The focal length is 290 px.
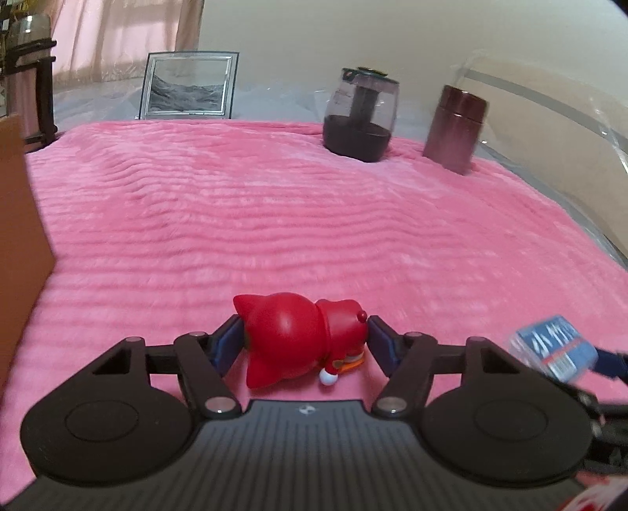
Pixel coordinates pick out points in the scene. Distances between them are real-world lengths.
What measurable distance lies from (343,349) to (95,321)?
15.7 cm

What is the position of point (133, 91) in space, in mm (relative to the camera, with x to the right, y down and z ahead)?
(-538, -488, 699)

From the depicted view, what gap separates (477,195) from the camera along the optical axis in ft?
1.476

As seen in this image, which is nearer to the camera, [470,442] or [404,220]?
[470,442]

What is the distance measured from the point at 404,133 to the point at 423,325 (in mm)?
775

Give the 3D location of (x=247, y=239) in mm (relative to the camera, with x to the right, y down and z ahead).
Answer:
(-50, -8, 241)

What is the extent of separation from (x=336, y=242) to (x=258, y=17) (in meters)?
1.114

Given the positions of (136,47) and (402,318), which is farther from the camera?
(136,47)

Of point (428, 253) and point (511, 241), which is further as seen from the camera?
point (511, 241)

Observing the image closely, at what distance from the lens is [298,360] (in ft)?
0.417

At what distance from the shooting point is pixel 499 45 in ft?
3.049

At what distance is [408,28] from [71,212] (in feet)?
4.702

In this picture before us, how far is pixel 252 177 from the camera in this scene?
33.5cm

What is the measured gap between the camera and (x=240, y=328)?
0.136 metres

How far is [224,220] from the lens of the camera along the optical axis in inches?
10.07

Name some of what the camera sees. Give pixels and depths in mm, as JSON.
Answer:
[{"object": "glossy red plastic cat-eared figurine", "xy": [298, 337], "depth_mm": 126}]

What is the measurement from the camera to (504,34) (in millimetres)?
876

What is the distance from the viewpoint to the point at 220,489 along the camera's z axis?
3.6cm
